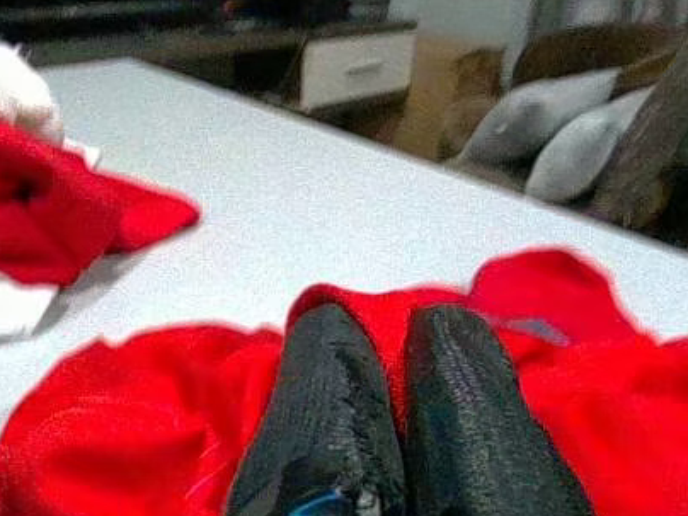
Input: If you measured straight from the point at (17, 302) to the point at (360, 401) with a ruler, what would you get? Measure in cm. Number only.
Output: 47.3
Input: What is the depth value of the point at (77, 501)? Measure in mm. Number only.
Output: 225
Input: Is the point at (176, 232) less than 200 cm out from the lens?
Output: yes
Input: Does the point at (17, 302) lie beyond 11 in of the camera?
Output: yes
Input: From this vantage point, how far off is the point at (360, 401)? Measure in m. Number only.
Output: 0.066
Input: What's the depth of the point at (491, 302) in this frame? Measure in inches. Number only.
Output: 19.2
